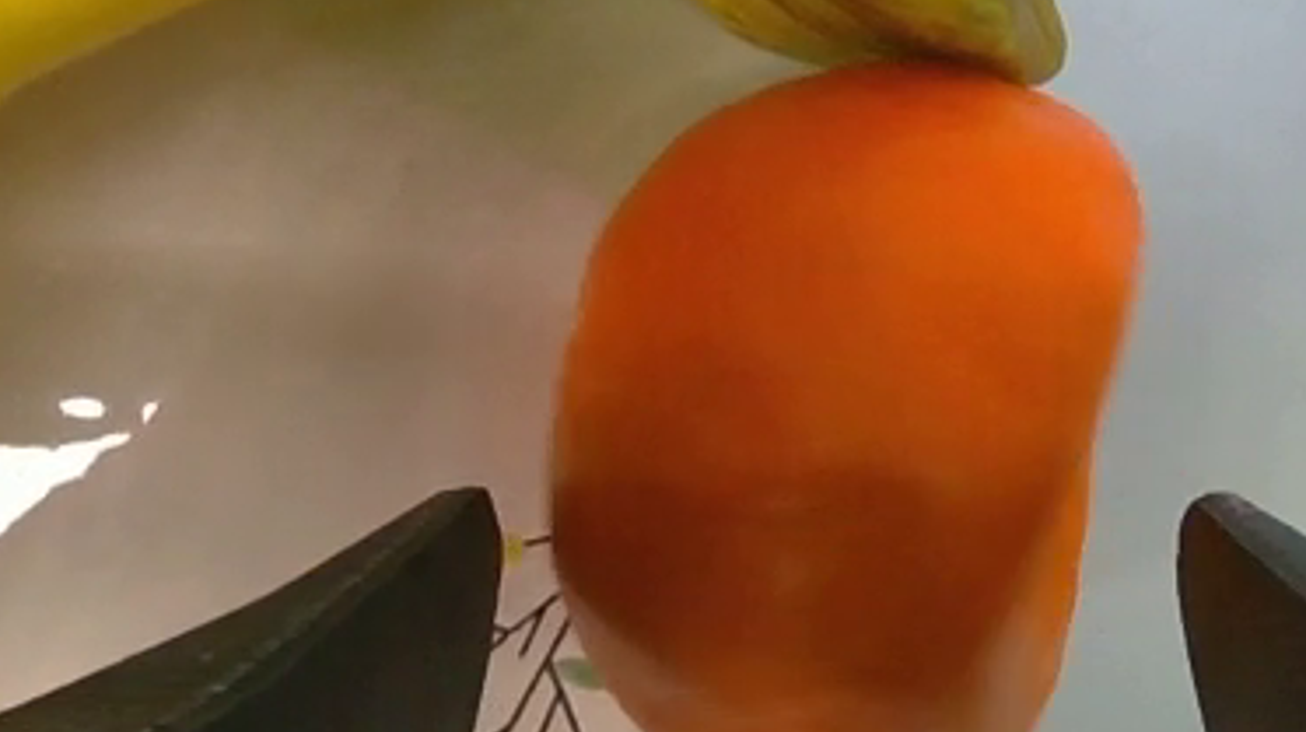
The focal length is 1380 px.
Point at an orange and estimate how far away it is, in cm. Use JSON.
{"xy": [856, 302], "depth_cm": 12.9}
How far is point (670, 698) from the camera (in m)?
0.140
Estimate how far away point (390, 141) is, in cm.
16.9
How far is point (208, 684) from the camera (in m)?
0.092
